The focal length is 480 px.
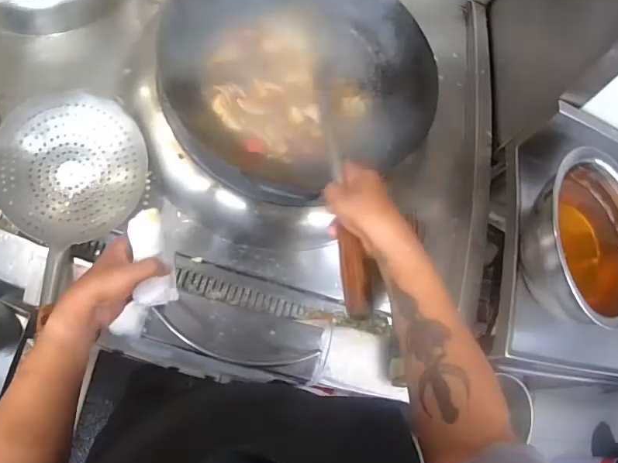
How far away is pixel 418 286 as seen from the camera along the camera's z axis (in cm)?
45.8

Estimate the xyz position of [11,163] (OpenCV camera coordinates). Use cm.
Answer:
(-47.1, -10.0, 65.6)

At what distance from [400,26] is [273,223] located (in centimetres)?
40.0

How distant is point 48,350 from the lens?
1.394 ft

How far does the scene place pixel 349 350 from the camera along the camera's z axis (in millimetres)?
722

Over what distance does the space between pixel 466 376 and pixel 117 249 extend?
0.398 m

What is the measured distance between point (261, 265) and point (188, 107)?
1.001 ft

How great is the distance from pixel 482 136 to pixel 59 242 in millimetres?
787

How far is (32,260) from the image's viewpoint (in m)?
0.652

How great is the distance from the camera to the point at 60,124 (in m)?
0.697

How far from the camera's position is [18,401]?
1.233ft

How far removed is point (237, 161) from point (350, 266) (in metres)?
0.268

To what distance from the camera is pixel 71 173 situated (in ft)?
2.359

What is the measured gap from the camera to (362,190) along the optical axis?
49.8 cm

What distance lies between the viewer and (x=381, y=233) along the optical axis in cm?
47.8

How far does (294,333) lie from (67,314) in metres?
0.343

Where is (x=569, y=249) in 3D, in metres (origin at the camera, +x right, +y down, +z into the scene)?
(0.462, 0.047, 0.754)

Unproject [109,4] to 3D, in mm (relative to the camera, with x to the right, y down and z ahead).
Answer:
(-382, -451, 814)

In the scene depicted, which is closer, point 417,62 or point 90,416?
point 417,62
